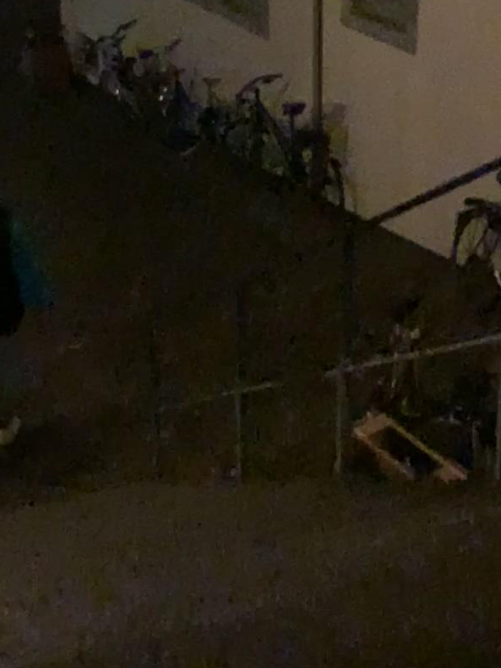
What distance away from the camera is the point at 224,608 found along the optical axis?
2.15 meters

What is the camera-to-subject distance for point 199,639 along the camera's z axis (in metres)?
2.00

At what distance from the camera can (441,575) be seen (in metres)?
2.25

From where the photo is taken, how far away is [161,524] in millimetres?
3727
